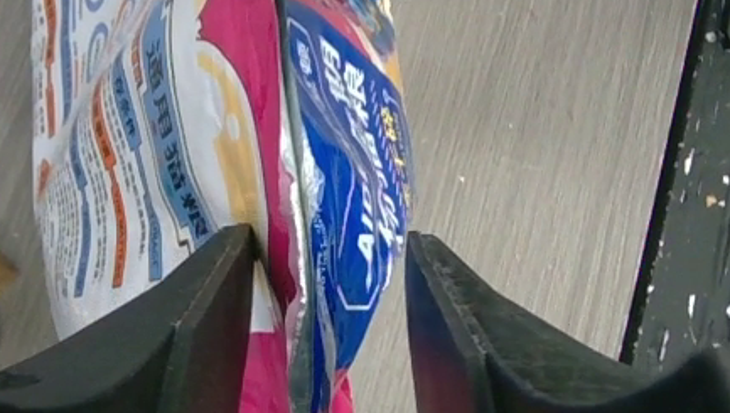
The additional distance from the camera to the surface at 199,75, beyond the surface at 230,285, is 4.0 centimetres.
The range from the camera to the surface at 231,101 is 14.6 centimetres.
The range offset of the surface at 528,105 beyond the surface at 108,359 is 40.0 centimetres.
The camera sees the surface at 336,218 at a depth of 16.0 centimetres.
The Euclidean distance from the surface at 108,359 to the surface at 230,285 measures 3.7 centimetres.
